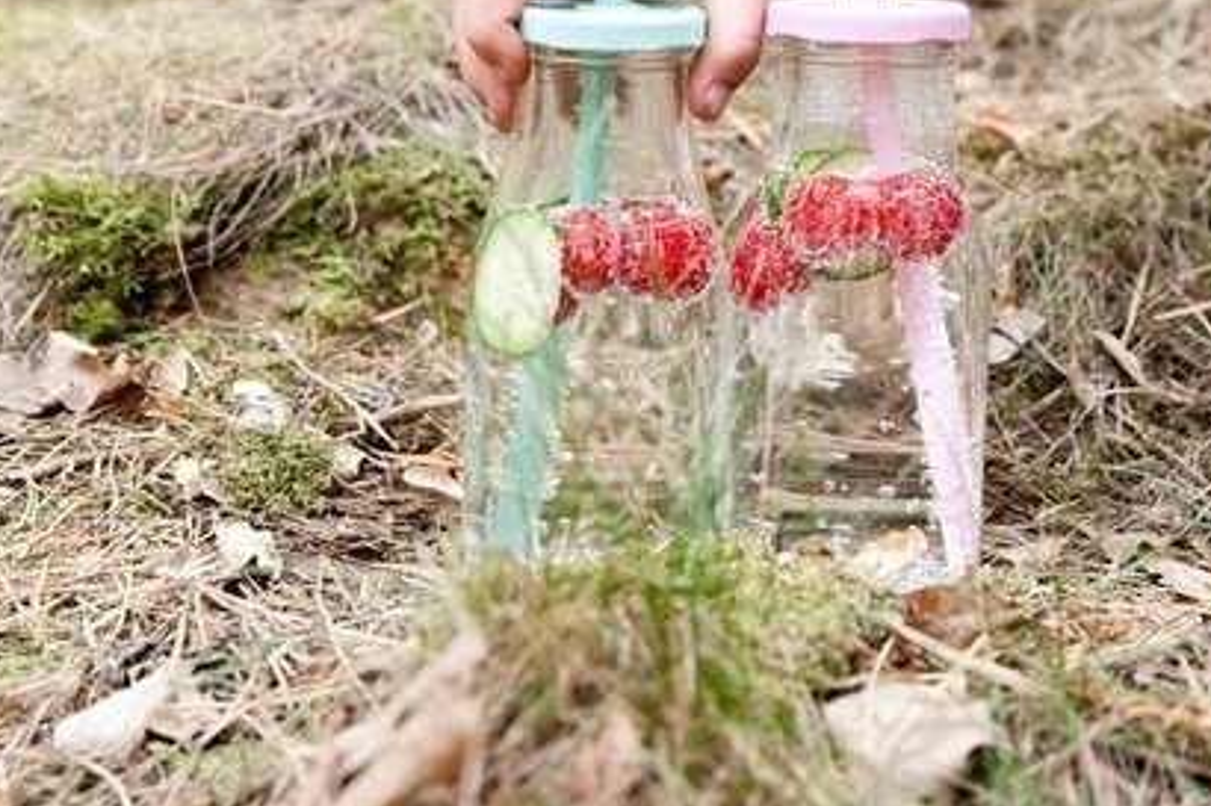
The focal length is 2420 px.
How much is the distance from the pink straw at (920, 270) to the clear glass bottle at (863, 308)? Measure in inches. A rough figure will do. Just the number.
1

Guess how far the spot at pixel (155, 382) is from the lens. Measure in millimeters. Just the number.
800

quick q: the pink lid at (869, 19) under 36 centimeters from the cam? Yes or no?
no

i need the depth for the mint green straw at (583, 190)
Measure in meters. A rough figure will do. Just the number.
0.64

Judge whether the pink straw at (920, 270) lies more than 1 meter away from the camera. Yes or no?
no

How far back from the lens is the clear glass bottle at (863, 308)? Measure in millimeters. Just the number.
673

